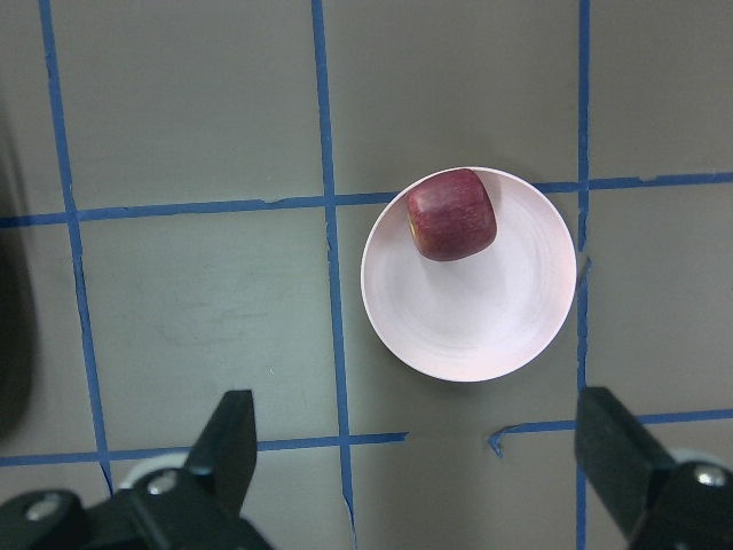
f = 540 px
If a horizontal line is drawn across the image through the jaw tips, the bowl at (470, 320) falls above it.
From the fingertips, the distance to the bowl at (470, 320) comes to 14.3 inches.
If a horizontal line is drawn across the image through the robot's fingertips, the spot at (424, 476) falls below it.
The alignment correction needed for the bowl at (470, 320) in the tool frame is 2.8 inches to the right and 3.1 inches down.
